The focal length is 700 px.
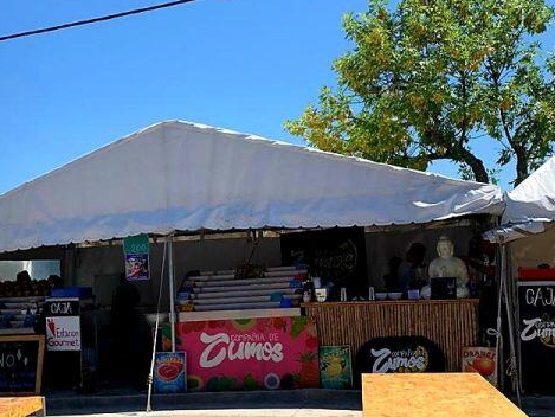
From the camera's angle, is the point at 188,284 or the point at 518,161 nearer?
the point at 188,284

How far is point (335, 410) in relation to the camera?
906 centimetres

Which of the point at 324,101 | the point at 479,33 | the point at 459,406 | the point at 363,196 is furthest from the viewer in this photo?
the point at 324,101

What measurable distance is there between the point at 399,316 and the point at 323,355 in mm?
1228

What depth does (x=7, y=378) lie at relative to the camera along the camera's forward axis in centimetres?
1032

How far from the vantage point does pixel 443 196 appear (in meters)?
9.64

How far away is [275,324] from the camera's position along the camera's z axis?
33.5 ft

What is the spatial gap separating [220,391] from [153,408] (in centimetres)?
104

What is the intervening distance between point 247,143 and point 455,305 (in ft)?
12.3

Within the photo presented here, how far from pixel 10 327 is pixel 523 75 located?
13685 mm

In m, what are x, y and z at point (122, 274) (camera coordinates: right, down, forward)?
(-3.53, 1.49, 15.55)

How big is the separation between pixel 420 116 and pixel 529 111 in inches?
116

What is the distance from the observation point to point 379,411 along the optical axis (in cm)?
288

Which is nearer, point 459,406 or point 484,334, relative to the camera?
point 459,406

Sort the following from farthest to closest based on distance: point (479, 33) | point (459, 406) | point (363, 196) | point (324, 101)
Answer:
point (324, 101)
point (479, 33)
point (363, 196)
point (459, 406)

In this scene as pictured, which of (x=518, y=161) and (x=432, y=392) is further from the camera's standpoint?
(x=518, y=161)

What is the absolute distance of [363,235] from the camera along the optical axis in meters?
13.8

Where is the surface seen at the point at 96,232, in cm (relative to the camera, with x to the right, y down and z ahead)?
(-269, 36, 1017)

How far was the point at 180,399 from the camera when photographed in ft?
32.6

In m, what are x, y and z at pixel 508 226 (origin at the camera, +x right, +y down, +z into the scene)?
(2.97, 0.25, 9.26)

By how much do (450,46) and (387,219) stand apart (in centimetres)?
851

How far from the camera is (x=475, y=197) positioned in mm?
9466

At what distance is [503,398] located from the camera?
10.5 feet
